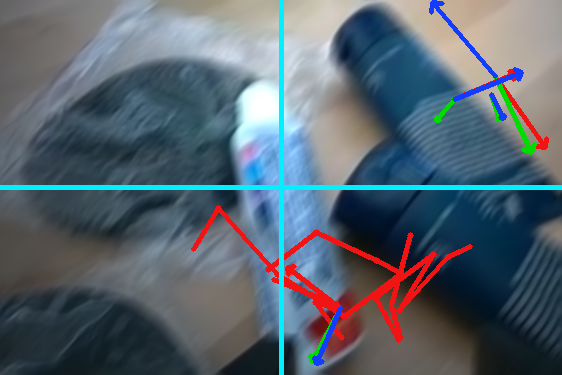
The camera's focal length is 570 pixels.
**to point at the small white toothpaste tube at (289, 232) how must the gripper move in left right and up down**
left by 0.8 inches / up by 0.4 inches

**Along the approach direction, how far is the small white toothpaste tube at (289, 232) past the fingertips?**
1.4 inches

